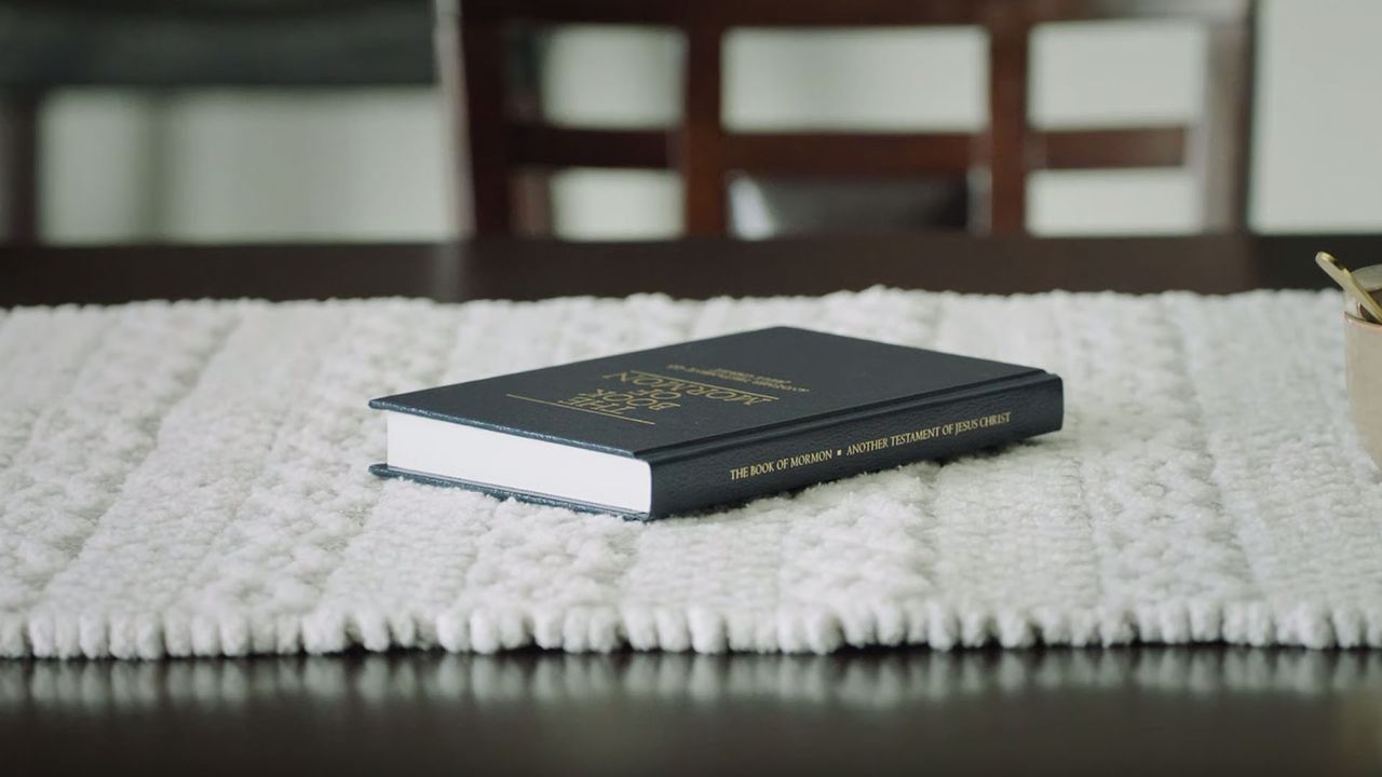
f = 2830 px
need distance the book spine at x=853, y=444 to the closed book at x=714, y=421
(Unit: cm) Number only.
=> 5.4
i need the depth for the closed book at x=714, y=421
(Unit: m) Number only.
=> 1.033
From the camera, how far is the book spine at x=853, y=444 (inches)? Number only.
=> 41.2
